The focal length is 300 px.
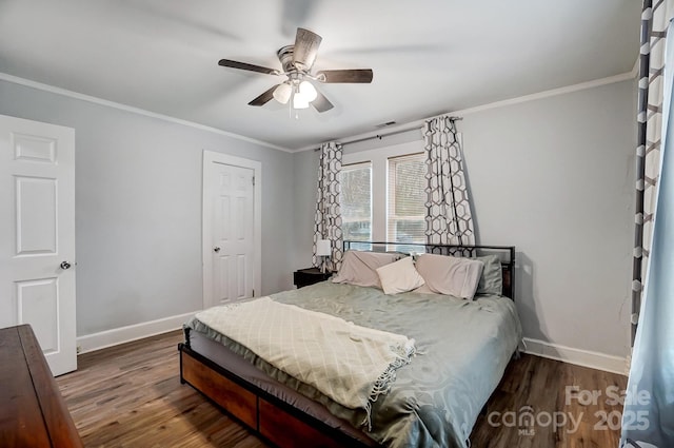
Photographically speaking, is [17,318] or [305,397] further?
[17,318]

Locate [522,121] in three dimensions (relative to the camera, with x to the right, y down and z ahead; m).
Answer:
(1.84, -1.01, 2.94)

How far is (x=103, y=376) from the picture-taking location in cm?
248

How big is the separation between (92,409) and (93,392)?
263 mm

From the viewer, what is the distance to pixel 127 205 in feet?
10.5

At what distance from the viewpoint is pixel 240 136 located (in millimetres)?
4176

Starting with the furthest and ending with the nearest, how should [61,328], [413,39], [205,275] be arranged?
[205,275]
[61,328]
[413,39]

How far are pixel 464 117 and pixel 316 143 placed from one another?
2182 mm

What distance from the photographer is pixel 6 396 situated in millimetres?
902

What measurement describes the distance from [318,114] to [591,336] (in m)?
3.40

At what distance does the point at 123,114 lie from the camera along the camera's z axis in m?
3.13

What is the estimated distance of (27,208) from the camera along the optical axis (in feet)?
7.82

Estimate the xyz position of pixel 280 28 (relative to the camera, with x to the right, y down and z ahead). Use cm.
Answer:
(-36, -124, 189)

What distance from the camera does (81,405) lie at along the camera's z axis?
209 centimetres

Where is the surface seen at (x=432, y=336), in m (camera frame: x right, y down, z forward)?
(0.59, 0.69, 1.83)

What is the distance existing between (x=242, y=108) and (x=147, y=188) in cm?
141

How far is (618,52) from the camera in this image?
7.03 ft

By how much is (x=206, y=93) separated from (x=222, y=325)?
212 centimetres

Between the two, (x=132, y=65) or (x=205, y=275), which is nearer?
(x=132, y=65)

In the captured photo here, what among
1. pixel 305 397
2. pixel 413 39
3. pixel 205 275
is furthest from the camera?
pixel 205 275

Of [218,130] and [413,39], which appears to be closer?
[413,39]

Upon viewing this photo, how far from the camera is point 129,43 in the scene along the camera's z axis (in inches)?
80.4

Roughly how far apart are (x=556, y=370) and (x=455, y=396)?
75.1 inches
